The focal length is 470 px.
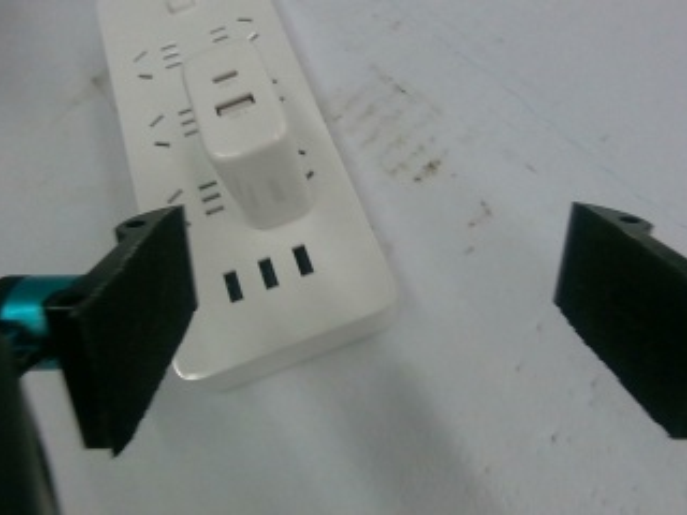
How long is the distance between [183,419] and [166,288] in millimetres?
115

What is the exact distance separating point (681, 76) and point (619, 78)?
2.9cm

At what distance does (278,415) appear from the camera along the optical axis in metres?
0.19

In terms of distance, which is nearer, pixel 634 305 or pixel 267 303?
pixel 634 305

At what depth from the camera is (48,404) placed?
0.639 ft

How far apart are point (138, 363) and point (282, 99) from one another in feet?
0.51

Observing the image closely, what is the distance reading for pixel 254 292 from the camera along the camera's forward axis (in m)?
0.17

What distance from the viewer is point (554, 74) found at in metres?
0.24

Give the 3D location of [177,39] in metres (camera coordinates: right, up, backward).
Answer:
(-0.081, 0.107, -0.226)

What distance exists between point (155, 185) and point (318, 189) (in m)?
0.07

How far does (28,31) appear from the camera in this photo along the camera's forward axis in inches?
11.04

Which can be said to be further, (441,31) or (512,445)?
(441,31)

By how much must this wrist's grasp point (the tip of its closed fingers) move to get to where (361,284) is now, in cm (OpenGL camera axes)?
(-0.1, -0.3, -5.9)

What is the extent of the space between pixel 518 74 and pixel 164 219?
0.685ft

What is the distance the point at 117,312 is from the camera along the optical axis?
7.7 centimetres

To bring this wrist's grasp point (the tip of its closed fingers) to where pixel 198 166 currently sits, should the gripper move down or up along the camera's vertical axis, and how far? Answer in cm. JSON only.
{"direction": "up", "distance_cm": 4.5}

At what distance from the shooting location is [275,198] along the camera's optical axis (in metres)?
0.17

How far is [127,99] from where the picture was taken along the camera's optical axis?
0.704 feet

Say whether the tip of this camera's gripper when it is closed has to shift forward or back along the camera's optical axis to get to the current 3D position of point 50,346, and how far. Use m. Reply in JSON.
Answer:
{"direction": "back", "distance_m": 0.040}

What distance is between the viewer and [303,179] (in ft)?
0.55

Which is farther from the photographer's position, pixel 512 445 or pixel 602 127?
pixel 602 127

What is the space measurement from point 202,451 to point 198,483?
0.01 metres

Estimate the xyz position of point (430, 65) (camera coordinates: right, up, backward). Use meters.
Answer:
(0.046, 0.101, -0.245)

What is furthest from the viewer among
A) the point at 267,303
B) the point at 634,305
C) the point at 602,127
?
the point at 602,127

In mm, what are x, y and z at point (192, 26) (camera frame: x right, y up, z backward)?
(-75, 114, -228)

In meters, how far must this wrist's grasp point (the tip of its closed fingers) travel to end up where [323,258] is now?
0.07

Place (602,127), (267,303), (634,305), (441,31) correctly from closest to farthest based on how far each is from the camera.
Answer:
(634,305) < (267,303) < (602,127) < (441,31)
